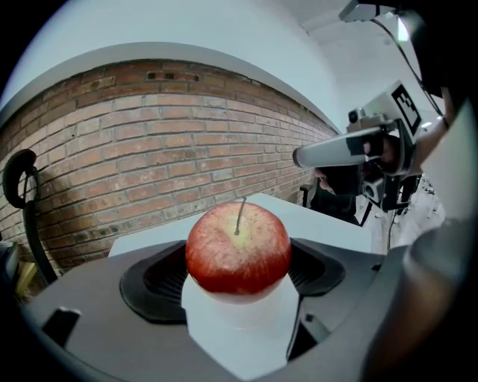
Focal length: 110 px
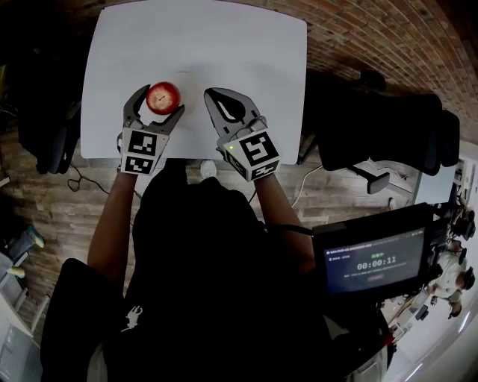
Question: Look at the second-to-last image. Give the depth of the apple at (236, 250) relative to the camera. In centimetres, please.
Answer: 6 cm

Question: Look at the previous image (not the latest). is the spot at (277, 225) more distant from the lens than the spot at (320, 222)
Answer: no

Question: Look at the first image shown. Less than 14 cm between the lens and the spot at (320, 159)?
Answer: yes

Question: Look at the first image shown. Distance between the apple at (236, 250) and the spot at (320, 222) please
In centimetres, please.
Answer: 44 cm

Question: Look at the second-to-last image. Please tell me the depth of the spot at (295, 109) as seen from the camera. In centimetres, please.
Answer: 78 cm

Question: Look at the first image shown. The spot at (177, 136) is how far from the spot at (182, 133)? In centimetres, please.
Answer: 2 cm

